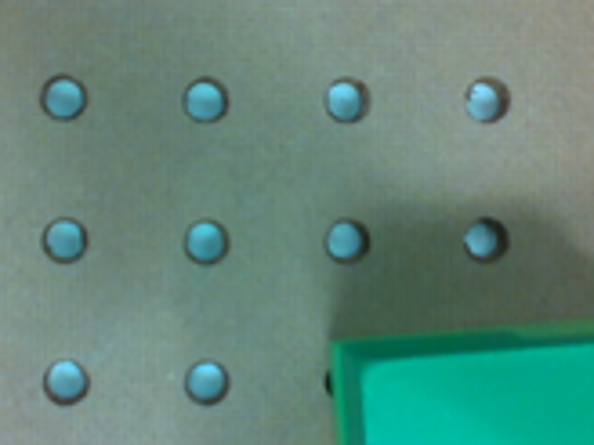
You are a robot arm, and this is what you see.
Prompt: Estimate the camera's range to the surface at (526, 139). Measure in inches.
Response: Looks like 7.9 in.

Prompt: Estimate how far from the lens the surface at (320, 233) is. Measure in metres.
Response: Approximately 0.196 m.

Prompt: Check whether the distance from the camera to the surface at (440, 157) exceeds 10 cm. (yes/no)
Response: Yes.

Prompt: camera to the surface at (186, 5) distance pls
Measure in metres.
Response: About 0.192 m from the camera.

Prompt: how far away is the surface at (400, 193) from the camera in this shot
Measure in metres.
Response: Looks like 0.197 m.

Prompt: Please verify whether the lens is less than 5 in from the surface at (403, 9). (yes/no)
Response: No.

